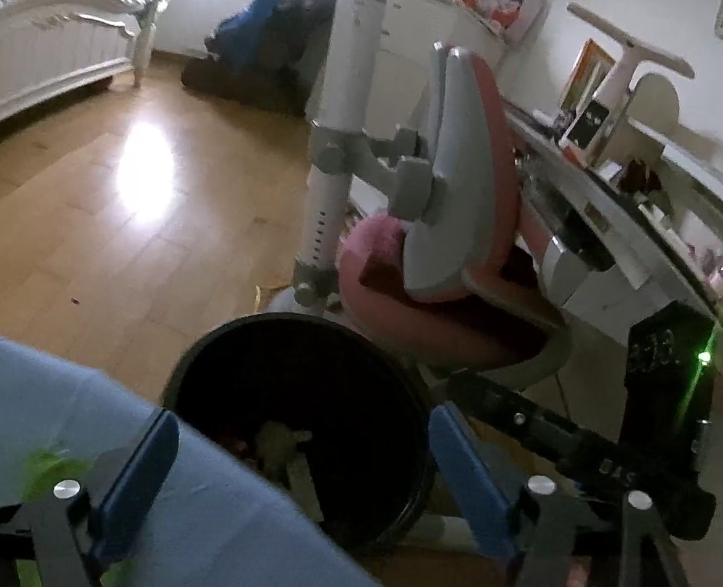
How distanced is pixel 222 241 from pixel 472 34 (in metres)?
1.73

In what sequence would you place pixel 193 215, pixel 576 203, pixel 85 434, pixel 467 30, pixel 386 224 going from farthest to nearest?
pixel 467 30 → pixel 193 215 → pixel 386 224 → pixel 576 203 → pixel 85 434

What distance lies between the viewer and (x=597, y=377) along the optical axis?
0.73 meters

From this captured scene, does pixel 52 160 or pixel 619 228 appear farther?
pixel 52 160

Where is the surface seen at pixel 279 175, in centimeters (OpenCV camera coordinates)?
(-36.3, -54.5, 166.0)

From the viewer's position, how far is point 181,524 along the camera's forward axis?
5.34 inches

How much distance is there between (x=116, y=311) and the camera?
0.81 m

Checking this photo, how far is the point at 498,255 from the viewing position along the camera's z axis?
1.639ft

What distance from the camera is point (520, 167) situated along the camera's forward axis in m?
0.48

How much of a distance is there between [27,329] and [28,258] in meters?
0.27

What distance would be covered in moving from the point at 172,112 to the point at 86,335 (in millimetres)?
1596

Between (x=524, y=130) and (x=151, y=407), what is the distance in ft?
1.77

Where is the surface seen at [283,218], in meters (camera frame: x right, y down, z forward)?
(-0.293, -0.287, 1.414)

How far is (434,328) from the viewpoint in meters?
0.61

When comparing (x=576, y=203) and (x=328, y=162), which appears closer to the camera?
(x=576, y=203)

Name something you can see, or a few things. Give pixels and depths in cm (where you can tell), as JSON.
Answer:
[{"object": "cluttered white desk", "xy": [651, 221]}, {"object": "round black trash bin", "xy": [188, 374], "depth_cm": 32.5}, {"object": "wood floor", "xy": [65, 221], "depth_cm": 91.7}, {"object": "green wrapper", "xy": [50, 465], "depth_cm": 11.5}]

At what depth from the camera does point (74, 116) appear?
4.490 ft

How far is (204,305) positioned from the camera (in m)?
0.96
